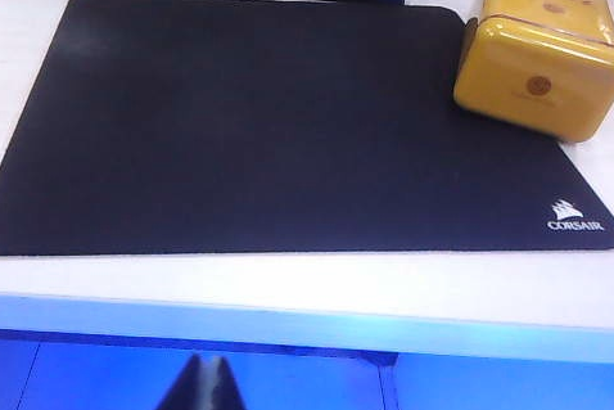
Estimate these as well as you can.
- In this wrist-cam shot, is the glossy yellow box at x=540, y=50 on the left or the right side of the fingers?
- right
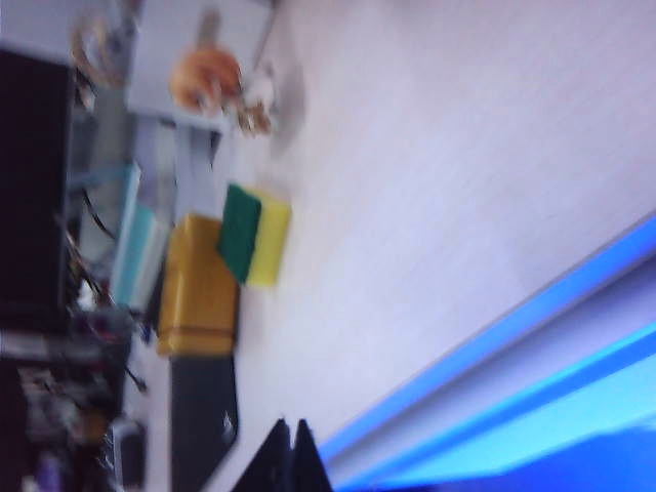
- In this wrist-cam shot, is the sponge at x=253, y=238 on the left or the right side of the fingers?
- left
